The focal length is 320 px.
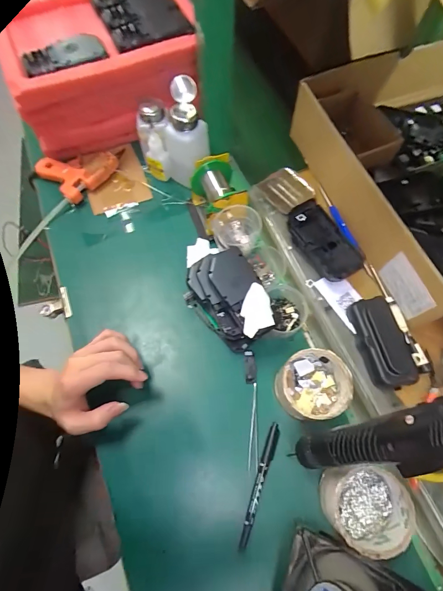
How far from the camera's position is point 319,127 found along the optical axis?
0.460 meters

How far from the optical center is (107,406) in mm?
363

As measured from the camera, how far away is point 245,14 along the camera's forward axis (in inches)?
22.36

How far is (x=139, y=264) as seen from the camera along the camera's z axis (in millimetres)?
508

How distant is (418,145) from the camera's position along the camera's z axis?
1.620ft

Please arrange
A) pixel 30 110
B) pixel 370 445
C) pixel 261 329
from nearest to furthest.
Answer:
pixel 370 445 → pixel 261 329 → pixel 30 110

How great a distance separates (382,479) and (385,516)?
3.6cm

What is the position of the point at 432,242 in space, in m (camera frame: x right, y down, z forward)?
(0.267, -0.067, 0.403)

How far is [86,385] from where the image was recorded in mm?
350

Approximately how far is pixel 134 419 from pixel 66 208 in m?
0.349

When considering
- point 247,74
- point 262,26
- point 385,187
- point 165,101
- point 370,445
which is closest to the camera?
point 370,445

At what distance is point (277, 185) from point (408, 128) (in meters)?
0.229

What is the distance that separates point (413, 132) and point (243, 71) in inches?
19.44

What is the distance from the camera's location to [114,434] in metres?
0.406

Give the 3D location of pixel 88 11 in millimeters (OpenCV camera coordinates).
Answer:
(-217, -463, 519)

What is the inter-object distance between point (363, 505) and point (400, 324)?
0.684 ft

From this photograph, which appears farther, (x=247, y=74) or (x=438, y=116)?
(x=247, y=74)

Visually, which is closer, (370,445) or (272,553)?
(370,445)

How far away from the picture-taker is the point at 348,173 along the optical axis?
45.7 centimetres

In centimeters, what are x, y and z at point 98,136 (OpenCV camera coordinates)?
(-21.7, -28.1, 56.3)

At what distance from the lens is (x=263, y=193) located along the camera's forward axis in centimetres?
47.6

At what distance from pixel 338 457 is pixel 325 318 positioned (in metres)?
0.168

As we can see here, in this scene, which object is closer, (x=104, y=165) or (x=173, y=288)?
(x=173, y=288)
